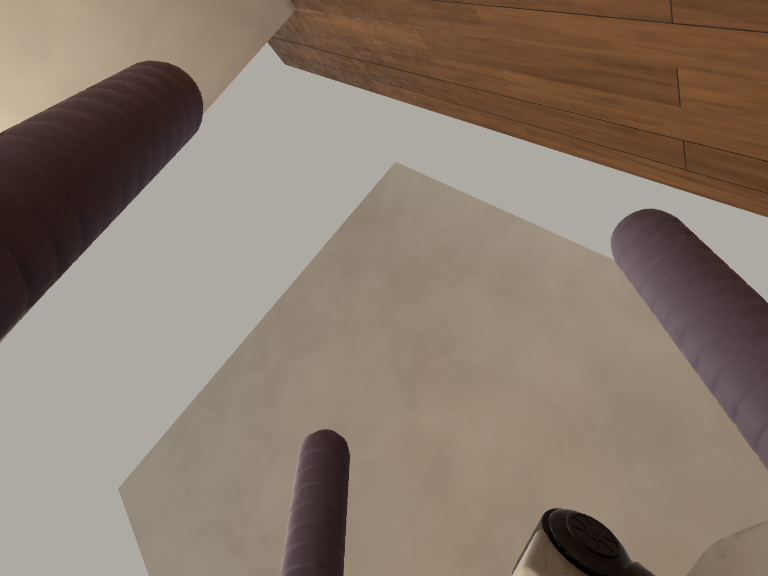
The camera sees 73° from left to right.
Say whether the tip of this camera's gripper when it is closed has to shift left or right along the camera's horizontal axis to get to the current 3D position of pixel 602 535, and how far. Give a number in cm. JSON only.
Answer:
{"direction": "right", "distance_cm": 24.7}

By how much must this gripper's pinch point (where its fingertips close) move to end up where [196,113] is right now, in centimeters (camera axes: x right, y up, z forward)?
(-3.7, 3.3, -3.7)

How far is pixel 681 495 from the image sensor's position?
6.138ft

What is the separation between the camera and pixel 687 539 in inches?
70.97

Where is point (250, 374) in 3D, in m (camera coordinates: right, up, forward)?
(-0.846, -0.548, 3.277)

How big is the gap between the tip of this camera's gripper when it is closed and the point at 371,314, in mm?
2878

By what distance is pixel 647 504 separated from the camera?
1.909 metres

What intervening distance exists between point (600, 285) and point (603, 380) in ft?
1.512

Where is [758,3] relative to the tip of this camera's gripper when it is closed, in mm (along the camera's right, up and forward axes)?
(724, 547, 857)

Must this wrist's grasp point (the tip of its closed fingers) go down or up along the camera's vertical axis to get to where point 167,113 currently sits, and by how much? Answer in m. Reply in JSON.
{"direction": "up", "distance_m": 0.028}

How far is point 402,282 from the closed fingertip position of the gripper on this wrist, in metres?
2.874

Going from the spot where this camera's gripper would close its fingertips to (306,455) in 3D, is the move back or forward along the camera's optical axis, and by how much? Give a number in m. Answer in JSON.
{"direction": "forward", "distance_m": 0.020}

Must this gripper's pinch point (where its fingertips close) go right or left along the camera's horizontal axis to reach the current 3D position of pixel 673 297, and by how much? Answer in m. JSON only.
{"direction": "right", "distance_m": 0.057}

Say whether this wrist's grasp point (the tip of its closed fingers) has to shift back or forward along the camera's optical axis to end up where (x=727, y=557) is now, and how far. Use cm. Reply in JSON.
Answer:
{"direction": "forward", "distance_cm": 36.4}

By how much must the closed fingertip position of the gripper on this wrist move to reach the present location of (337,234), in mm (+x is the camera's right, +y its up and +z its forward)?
(-315, 360, 3364)

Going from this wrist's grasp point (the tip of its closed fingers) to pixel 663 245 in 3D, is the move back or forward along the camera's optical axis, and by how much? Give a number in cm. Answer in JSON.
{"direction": "back", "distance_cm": 3.0}

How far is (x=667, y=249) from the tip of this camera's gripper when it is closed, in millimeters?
68

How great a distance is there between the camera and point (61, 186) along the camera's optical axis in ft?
0.202

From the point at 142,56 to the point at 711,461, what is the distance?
2803 millimetres

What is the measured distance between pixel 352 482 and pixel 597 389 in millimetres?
1241
